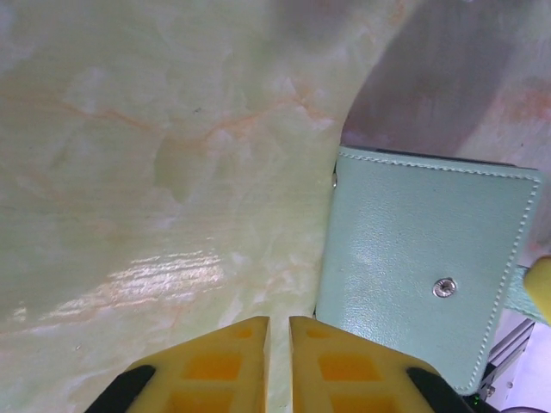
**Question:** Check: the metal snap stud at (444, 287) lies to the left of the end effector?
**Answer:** No

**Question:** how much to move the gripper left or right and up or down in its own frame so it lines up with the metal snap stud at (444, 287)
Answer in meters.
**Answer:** 0.070 m to the right / 0.027 m down

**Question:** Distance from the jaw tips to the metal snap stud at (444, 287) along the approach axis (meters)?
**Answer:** 0.040 m

